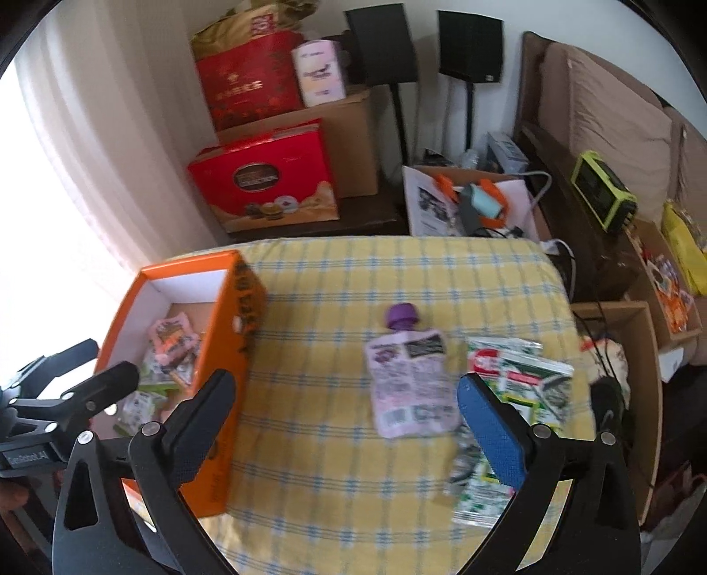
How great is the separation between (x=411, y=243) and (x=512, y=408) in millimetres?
265

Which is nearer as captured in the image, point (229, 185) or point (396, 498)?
point (396, 498)

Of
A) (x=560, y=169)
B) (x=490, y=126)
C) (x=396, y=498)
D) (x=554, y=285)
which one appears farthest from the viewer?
(x=490, y=126)

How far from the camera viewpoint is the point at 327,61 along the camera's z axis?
1.417ft

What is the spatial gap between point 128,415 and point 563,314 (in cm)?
50.1

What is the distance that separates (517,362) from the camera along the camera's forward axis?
18.9 cm

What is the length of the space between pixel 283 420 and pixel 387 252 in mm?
216

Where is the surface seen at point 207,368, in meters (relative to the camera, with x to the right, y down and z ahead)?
(-0.109, 0.058, 0.186)

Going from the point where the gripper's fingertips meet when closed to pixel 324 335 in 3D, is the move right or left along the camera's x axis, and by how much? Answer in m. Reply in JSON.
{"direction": "left", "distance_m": 0.024}

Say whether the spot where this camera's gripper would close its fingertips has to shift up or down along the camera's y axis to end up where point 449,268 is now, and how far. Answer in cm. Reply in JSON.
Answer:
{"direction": "up", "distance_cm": 6.5}

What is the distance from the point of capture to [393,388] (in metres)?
0.20

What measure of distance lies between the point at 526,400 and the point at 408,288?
0.17m

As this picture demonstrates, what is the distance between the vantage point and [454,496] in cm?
16.0

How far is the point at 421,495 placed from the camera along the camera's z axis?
0.546 feet

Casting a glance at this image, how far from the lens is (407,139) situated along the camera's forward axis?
2.464 ft

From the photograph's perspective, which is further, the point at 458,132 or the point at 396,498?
the point at 458,132

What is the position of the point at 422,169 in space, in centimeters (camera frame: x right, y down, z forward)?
(19.3, -31.7, 62.7)

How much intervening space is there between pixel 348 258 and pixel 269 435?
0.21m

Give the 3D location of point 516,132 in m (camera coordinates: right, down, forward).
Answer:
(0.593, -0.566, 0.689)

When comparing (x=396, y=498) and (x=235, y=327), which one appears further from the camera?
(x=235, y=327)

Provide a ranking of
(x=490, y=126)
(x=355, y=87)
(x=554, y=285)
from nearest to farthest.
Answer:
(x=554, y=285) < (x=355, y=87) < (x=490, y=126)

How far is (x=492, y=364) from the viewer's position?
20.7 cm

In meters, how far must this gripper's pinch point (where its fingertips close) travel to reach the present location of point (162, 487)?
0.10

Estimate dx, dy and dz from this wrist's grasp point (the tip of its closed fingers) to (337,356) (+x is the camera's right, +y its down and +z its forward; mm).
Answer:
(-10, 23, 125)

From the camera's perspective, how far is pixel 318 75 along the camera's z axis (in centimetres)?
46.1

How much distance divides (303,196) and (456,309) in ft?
1.51

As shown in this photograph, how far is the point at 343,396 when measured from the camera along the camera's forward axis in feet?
0.75
